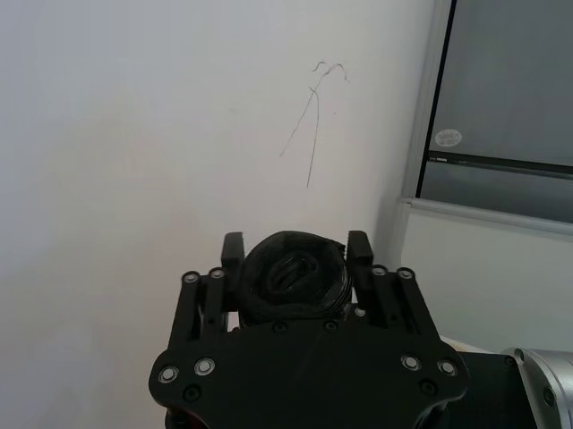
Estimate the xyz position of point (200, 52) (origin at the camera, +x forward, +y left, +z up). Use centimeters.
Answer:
(24.7, 6.0, 11.5)

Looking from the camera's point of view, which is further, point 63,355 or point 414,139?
point 414,139

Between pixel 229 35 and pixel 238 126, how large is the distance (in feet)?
0.236

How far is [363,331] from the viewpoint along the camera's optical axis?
0.118m

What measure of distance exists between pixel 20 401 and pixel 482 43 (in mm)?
1391

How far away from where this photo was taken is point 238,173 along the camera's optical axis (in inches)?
12.75

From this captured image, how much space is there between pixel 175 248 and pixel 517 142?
1219 millimetres

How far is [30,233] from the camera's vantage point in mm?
167

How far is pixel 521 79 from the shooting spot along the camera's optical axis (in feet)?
3.579

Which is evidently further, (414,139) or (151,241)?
(414,139)

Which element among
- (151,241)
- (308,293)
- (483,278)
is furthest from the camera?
(483,278)

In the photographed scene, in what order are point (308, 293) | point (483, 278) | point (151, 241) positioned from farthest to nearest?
1. point (483, 278)
2. point (151, 241)
3. point (308, 293)

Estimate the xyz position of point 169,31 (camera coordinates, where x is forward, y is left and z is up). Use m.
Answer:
(0.218, 0.073, 0.115)

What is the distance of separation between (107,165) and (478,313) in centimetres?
110.8

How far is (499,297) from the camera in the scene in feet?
3.264

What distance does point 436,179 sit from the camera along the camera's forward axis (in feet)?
4.171

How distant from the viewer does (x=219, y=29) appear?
0.849 feet

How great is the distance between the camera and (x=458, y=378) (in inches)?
4.06

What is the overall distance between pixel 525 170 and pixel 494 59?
1.215ft

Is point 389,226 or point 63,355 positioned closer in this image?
point 63,355

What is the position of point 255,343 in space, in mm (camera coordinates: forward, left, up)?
(117, 10, -42)

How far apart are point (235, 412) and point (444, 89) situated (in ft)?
4.361

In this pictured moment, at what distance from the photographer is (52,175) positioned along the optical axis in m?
0.169
